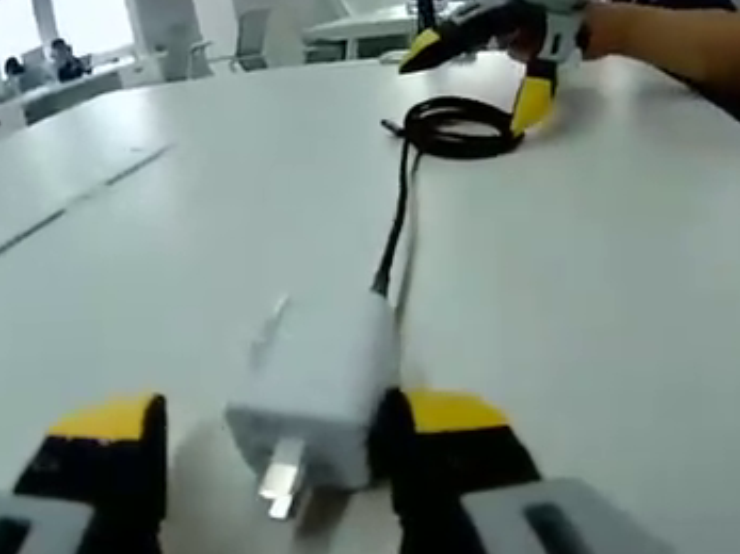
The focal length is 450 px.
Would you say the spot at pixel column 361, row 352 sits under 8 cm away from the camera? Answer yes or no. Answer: No
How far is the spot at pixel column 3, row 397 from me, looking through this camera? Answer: I'd say 13.6 cm.
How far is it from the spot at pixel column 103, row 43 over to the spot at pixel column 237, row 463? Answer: Around 644.7 cm.
